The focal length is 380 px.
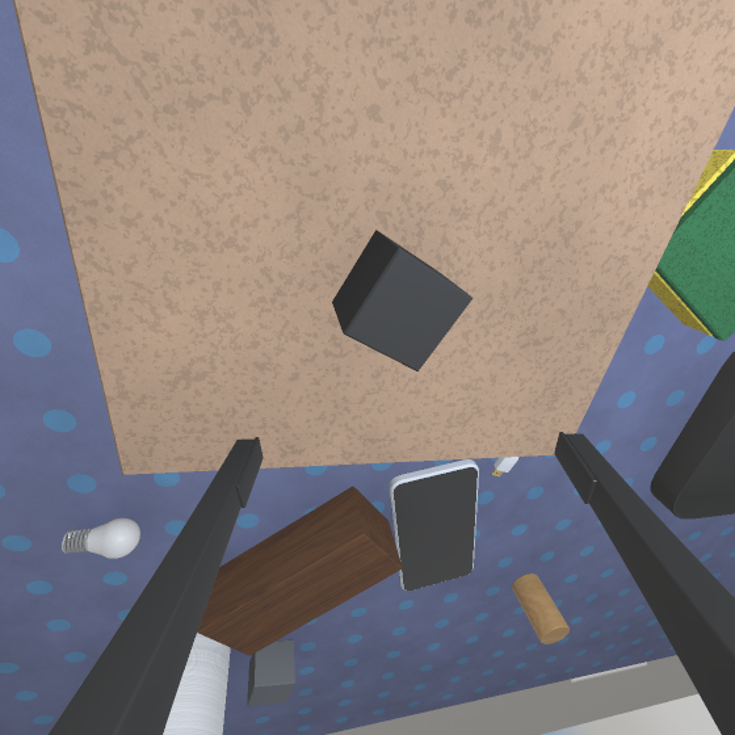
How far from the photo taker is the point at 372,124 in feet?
0.34

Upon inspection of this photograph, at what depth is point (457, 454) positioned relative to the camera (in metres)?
0.17

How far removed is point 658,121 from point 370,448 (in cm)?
14.7

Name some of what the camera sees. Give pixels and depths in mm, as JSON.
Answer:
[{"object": "plug", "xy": [504, 465], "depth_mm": 306}, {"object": "sponge", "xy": [704, 253], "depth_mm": 214}, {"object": "phone", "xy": [435, 523], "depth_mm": 320}, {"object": "bulb", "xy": [104, 538], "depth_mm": 242}, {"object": "block", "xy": [301, 574], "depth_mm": 261}, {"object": "box", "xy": [335, 146], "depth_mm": 104}]

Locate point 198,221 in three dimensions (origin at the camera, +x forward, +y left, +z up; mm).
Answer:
(106, 47, 40)

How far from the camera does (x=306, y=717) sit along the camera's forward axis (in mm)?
471

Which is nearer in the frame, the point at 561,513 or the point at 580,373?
the point at 580,373

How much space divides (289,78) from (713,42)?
12.2 centimetres

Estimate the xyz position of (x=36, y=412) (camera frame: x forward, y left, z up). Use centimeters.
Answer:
(21.3, 18.4, -2.5)

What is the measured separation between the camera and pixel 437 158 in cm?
11.0

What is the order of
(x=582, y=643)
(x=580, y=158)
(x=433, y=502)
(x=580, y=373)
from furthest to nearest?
(x=582, y=643), (x=433, y=502), (x=580, y=373), (x=580, y=158)

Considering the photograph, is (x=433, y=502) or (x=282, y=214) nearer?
(x=282, y=214)

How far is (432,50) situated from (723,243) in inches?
8.50

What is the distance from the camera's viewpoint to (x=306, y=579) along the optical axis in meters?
0.27

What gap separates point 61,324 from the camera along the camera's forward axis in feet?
0.63

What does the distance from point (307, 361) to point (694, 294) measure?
23.8cm

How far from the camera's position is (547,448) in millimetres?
183

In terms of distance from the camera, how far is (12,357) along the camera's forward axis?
0.644 feet
